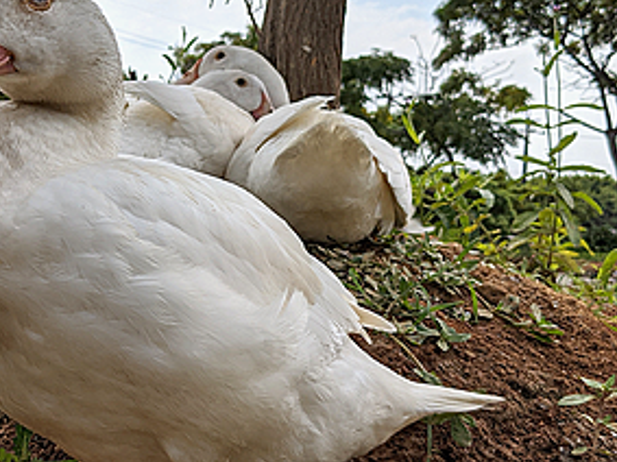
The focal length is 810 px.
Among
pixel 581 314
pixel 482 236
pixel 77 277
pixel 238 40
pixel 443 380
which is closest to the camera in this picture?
pixel 77 277

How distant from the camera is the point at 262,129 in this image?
8.48ft

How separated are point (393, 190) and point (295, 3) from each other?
147 centimetres

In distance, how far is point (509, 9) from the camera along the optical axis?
21.6 m

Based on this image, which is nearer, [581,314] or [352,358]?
[352,358]

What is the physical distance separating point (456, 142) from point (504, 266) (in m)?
16.1

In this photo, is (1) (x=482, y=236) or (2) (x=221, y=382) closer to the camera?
(2) (x=221, y=382)

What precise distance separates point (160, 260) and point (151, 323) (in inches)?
4.2

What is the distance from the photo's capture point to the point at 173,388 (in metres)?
1.31

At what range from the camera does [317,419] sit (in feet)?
5.10

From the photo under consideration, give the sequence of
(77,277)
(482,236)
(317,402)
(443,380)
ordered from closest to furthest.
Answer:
(77,277) → (317,402) → (443,380) → (482,236)

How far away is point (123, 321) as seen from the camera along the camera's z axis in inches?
49.4

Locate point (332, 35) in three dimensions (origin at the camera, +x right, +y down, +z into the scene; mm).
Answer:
(107, -906, 3736)

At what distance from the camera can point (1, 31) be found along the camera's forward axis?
4.52 feet

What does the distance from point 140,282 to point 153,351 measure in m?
0.11

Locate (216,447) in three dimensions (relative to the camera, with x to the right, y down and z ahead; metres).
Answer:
(-0.16, 0.38, 1.41)

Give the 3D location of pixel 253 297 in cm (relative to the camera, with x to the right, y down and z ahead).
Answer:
(-10, 12, 147)

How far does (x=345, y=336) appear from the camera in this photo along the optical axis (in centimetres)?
173

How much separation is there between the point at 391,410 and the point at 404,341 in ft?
2.07

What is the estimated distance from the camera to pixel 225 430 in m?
1.39

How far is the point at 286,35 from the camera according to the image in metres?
3.71

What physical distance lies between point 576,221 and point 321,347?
2.15 meters
